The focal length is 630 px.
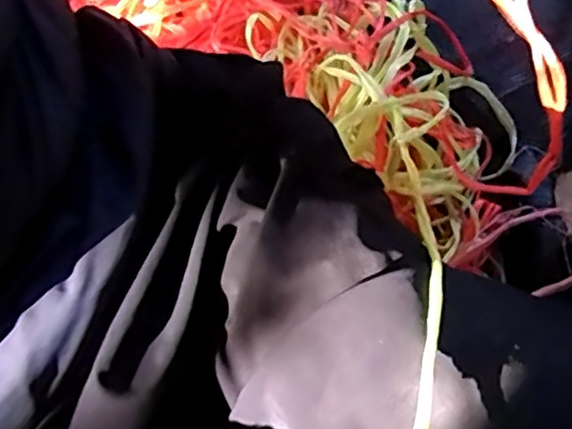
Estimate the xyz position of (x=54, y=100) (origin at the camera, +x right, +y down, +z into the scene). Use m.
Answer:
(-0.107, -0.055, 0.321)

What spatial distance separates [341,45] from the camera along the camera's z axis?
2.525 ft

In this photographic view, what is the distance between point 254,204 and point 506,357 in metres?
0.151

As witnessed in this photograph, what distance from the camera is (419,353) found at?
10.94 inches

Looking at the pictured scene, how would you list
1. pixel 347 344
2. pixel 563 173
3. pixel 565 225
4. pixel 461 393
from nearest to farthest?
pixel 461 393 → pixel 347 344 → pixel 565 225 → pixel 563 173

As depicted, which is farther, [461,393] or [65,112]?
[65,112]

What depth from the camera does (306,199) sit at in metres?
0.354

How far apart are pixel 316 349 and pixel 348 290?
0.031 meters

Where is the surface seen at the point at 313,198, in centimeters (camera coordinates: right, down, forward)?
(1.7, -0.9, 35.5)

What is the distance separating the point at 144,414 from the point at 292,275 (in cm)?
9.2

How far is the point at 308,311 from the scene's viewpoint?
31.2 centimetres

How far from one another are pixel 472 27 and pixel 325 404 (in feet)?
2.597

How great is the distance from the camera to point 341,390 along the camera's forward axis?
290 millimetres

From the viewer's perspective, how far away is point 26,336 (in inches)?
12.08

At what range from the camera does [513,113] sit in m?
0.846

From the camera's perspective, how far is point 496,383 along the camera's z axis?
0.268 m

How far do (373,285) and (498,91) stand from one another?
638 millimetres

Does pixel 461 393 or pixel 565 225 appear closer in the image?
pixel 461 393

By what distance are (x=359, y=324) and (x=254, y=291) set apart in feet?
0.198

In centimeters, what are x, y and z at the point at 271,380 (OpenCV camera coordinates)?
(-0.5, 8.2, 32.3)

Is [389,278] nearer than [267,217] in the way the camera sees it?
Yes

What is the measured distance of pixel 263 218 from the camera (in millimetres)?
341

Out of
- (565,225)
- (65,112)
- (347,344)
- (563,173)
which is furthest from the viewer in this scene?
(563,173)
